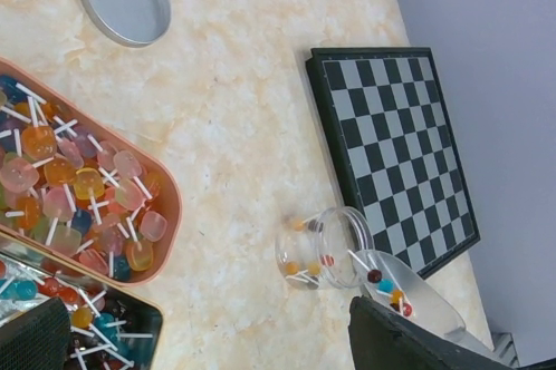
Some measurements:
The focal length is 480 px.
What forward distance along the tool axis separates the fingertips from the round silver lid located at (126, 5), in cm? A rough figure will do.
35
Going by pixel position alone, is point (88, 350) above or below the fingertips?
below
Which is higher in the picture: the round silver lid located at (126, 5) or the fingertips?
the round silver lid located at (126, 5)
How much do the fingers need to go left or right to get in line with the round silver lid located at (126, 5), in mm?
left 73
